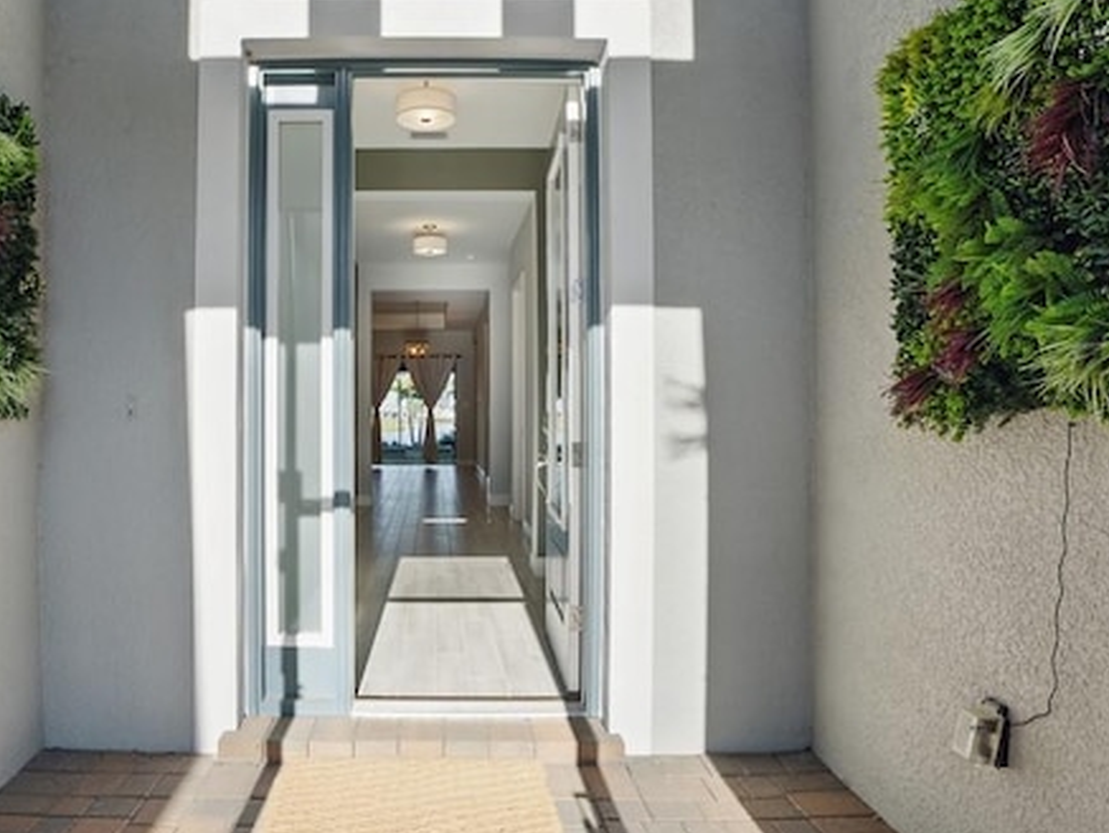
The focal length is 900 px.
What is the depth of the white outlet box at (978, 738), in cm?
199.2
